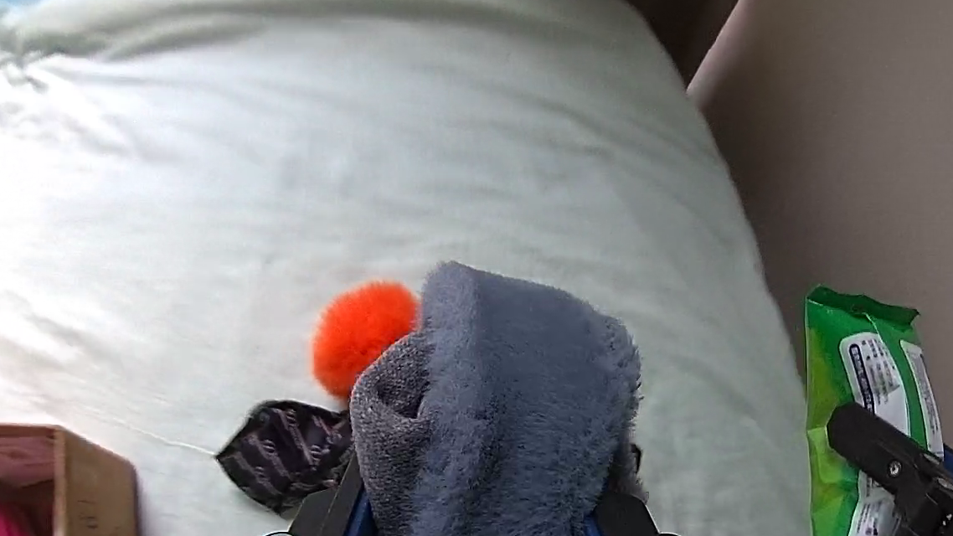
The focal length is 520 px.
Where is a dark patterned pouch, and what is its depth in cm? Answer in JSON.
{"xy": [281, 457], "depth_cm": 26.3}
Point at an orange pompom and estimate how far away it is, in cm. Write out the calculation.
Location: (361, 340)
Edge pixels: (314, 377), (401, 283)
Span in the image = sqrt((401 - 314)^2 + (377 - 283)^2) = 128 px
Physical span: about 7.1 cm
Distance = focal length * physical span / span in the image = 520 * 7.1 / 128 = 28.8 cm
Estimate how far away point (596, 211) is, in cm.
42.1
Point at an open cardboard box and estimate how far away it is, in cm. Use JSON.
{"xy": [89, 503], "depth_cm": 19.4}
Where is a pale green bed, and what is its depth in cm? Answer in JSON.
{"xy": [223, 185], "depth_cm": 36.2}
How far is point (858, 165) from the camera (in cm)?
46.1
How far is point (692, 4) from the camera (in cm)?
62.7
